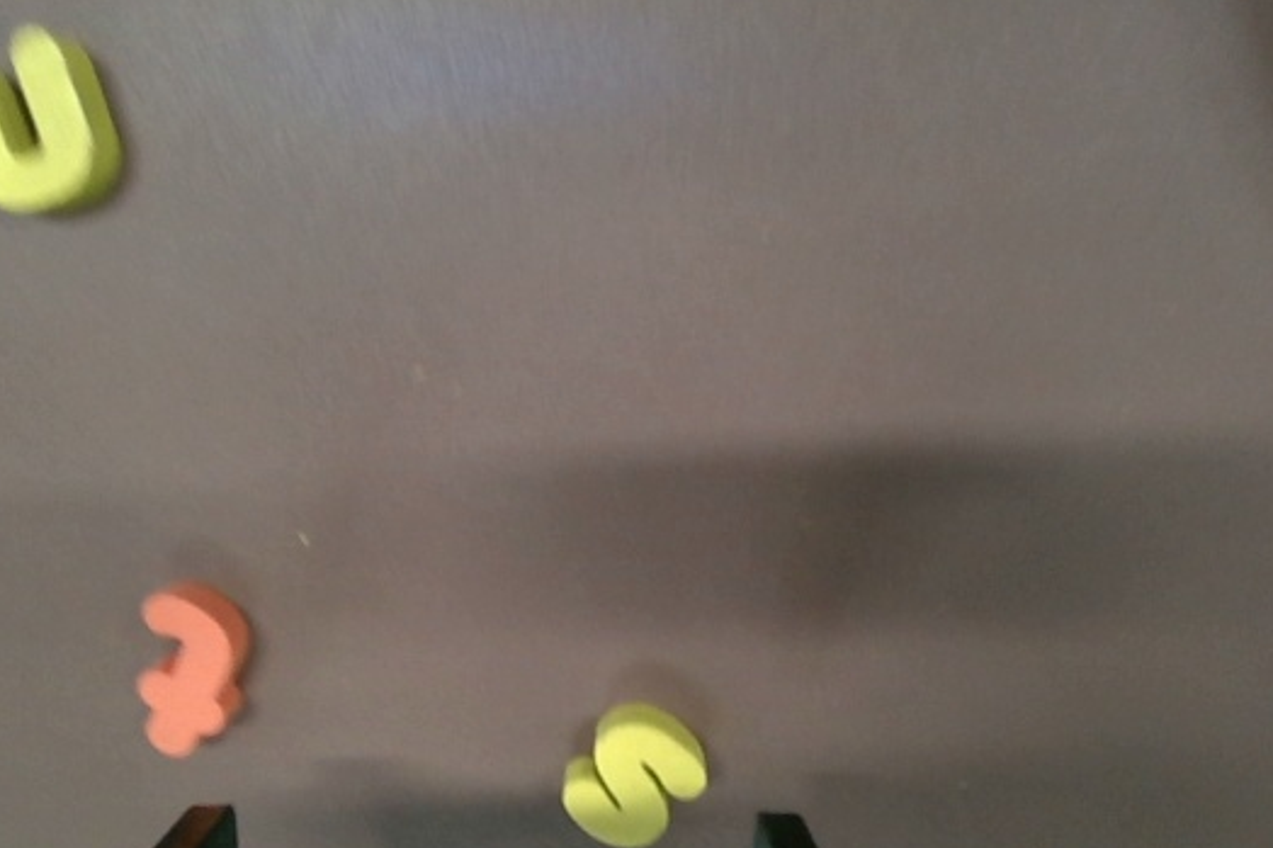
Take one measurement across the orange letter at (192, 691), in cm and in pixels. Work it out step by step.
Actual size ≈ 3.2 cm
Opposite edges: (189, 753), (200, 583)
Size in the image = √((200 - 189)² + (753 - 583)²) = 170 px
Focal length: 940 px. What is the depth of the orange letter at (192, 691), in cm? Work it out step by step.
Depth = focal length · actual size / size in the image = 940 · 3.2 / 170 = 17.7 cm
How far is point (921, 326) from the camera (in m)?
0.149
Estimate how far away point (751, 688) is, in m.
0.166
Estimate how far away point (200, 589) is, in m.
0.172
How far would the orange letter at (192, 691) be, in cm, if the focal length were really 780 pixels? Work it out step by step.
Depth = focal length · actual size / size in the image = 780 · 3.2 / 170 = 14.7 cm
